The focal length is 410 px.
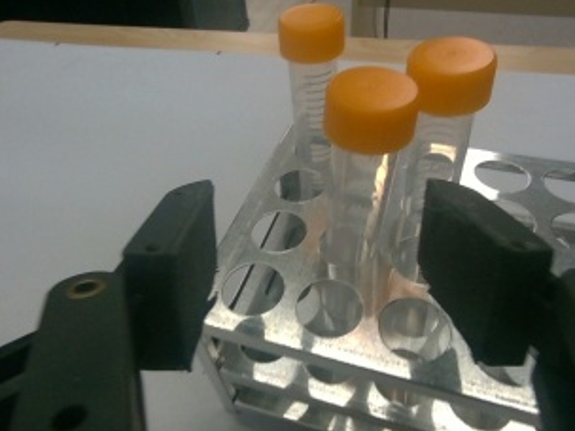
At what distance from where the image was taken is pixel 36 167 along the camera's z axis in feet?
0.978

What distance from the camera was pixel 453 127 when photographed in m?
0.104

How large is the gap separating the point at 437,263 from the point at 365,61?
14.65 inches

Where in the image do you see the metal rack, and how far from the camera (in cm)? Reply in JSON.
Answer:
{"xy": [460, 380], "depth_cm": 9.9}

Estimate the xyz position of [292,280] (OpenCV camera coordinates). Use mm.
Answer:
(1, 19, 123)

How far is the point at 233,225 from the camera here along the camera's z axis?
0.463 ft

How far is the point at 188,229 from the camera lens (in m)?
0.080

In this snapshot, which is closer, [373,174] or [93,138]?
[373,174]

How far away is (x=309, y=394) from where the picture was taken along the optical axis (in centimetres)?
12.6

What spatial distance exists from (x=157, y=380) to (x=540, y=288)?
0.522 feet

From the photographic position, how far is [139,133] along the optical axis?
0.321m

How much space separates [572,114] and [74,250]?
0.348 m

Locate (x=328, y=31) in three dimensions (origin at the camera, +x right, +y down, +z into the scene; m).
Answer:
(0.012, -0.056, 0.123)

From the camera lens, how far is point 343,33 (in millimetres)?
127

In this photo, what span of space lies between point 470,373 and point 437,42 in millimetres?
82

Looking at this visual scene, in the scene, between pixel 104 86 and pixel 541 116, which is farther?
pixel 104 86

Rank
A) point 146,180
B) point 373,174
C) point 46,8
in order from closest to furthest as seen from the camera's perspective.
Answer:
point 373,174, point 146,180, point 46,8

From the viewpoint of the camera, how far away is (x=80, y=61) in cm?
42.3
